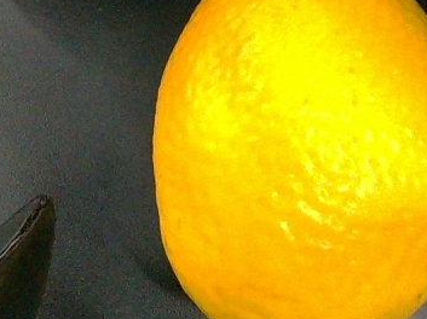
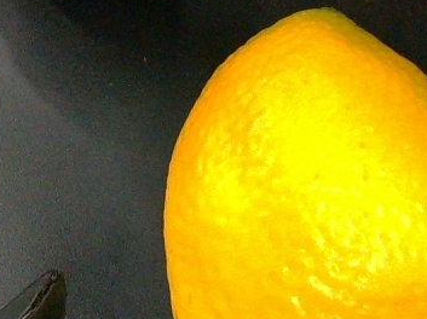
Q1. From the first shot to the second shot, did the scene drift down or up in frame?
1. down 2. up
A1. 1

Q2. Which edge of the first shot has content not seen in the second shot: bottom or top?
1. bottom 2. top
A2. 1

